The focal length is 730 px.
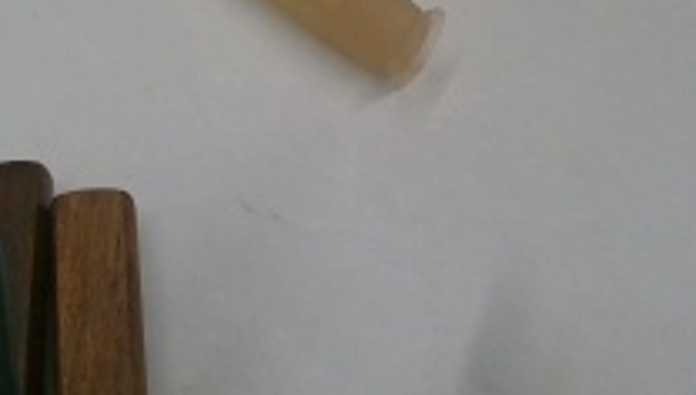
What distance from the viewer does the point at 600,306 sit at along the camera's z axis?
0.506 feet

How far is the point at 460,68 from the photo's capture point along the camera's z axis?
193mm

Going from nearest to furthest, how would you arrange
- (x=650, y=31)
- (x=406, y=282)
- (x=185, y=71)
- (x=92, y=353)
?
1. (x=92, y=353)
2. (x=406, y=282)
3. (x=185, y=71)
4. (x=650, y=31)

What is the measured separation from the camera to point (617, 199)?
17.3 centimetres

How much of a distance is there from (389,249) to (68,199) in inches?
2.60

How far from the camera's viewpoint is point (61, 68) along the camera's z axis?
17.2 cm

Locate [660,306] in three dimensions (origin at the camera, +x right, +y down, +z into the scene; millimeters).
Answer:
(65, 23, 157)

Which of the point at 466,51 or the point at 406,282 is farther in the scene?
the point at 466,51

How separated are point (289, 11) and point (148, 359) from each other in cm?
10.0

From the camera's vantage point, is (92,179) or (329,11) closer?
(92,179)

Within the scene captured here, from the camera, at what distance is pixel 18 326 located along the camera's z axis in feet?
0.392

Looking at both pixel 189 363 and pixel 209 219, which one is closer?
pixel 189 363

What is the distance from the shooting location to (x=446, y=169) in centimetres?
17.1

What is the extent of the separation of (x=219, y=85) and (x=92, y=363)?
82 mm

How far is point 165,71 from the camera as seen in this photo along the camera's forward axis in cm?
17.7

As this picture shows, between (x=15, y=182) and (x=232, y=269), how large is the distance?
0.046 meters

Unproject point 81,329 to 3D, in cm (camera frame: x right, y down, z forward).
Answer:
(-4.6, 2.3, 12.1)

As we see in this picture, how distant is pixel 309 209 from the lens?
0.158 meters

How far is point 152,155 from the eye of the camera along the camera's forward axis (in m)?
0.160

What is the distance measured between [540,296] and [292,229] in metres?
0.053

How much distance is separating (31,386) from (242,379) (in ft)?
0.121

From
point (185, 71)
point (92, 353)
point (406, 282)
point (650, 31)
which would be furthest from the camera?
point (650, 31)

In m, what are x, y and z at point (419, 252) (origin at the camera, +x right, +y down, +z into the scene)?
(0.015, 0.012, 0.155)
